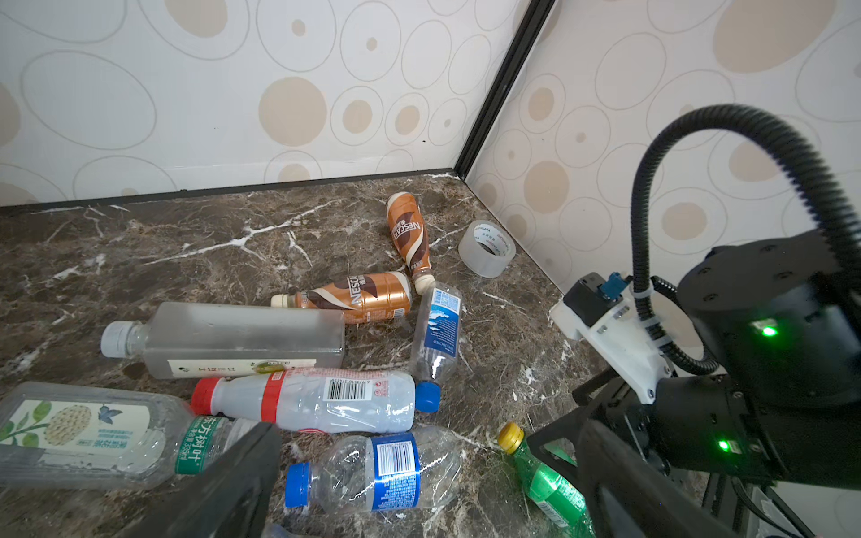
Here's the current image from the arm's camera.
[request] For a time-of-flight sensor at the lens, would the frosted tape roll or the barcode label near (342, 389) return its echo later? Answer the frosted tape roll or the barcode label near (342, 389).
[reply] the frosted tape roll
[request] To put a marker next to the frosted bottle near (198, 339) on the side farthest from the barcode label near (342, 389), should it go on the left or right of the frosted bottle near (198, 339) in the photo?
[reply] left
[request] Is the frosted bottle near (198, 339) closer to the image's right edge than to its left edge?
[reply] no
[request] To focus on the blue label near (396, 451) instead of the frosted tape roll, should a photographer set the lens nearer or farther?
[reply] nearer
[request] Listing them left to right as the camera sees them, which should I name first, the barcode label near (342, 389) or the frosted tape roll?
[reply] the barcode label
